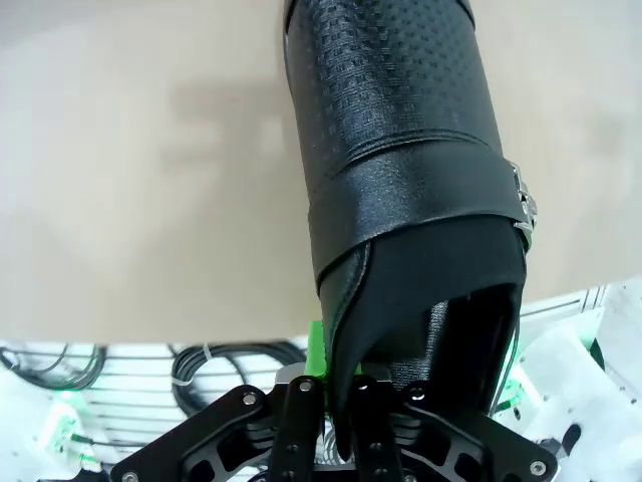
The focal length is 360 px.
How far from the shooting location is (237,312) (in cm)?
23.3

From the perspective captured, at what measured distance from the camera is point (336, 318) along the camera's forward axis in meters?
0.097

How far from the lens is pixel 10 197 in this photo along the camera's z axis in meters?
0.181

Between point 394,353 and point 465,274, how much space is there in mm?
56

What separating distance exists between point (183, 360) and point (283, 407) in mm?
339

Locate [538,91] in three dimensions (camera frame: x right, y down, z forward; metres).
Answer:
(0.145, -0.102, 0.196)

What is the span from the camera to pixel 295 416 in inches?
3.63

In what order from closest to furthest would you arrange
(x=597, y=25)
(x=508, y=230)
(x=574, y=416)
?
1. (x=508, y=230)
2. (x=597, y=25)
3. (x=574, y=416)

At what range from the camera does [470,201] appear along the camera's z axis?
0.086 meters

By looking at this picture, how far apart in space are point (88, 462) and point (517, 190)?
2.025 ft

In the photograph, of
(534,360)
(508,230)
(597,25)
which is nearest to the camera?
(508,230)

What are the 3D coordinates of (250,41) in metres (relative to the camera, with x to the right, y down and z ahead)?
(-0.038, -0.108, 0.170)

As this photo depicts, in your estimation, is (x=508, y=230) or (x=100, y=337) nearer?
(x=508, y=230)

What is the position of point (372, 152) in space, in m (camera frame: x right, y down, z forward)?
(0.014, -0.025, 0.094)

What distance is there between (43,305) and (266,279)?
0.177 meters

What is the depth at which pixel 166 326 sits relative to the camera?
231 mm

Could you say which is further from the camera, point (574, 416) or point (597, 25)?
point (574, 416)

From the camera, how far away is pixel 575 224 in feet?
0.783

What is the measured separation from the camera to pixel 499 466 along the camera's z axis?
0.069 metres

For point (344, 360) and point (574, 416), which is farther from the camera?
point (574, 416)

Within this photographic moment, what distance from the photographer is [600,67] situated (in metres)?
0.191

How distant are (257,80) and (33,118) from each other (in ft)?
0.483

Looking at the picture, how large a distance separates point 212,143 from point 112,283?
117mm
